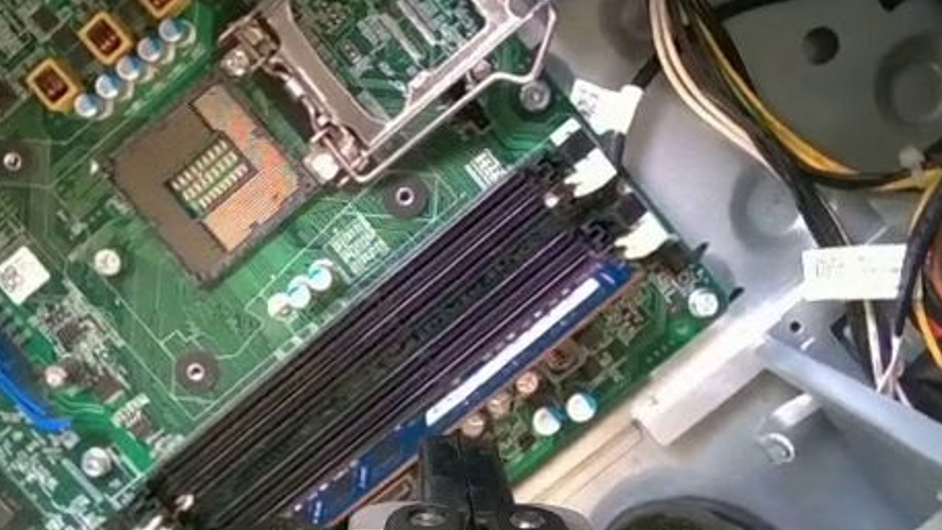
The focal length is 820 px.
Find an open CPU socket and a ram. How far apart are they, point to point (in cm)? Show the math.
Open CPU socket: pixel (211, 170), depth ≈ 21.7 cm
Ram: pixel (508, 359), depth ≈ 19.5 cm
Offset across the image ≈ 9.0 cm
Depth offset = 21.7 - 19.5 = 2.2 cm
Distance = √(offset across the image² + depth offset²) = √(9.0² + 2.2²) = 9.3 cm
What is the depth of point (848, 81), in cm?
22.4
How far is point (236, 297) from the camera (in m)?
0.222
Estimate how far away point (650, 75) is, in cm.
21.5
